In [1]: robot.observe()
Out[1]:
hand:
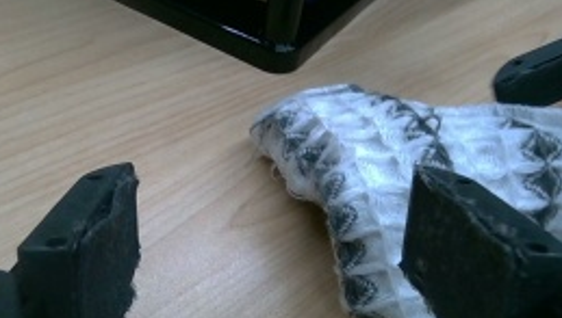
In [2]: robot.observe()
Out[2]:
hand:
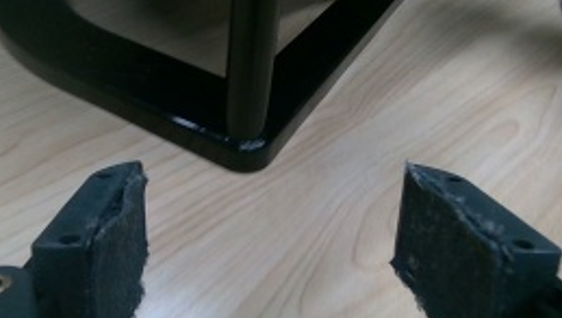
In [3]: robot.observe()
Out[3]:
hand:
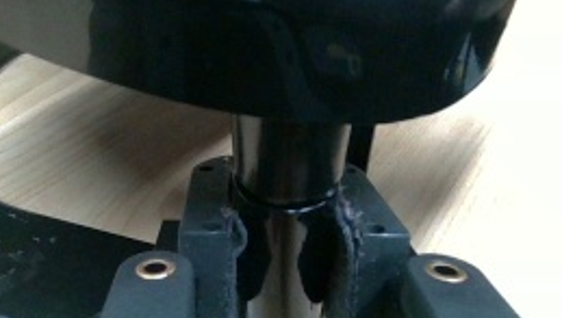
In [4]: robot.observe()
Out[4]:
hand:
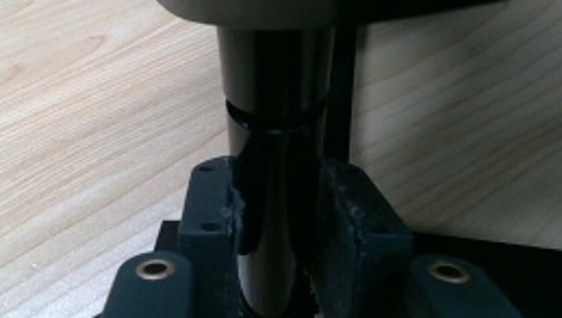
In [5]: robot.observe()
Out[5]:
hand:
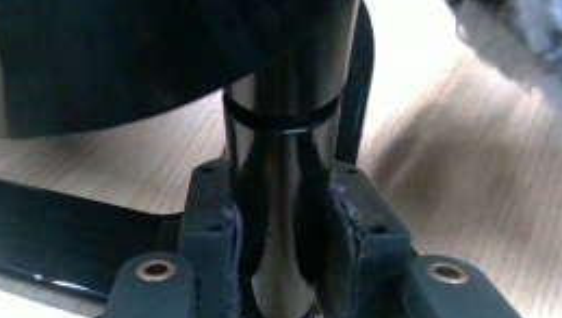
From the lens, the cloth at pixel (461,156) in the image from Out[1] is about 12.8 cm away.
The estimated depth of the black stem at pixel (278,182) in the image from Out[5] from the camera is 7.6 cm.
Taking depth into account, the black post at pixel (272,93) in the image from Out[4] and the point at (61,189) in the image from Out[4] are 11.3 cm apart.
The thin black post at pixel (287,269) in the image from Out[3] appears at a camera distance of 8.5 cm.
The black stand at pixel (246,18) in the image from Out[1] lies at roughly 23.6 cm from the camera.
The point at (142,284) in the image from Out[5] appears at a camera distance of 6.5 cm.
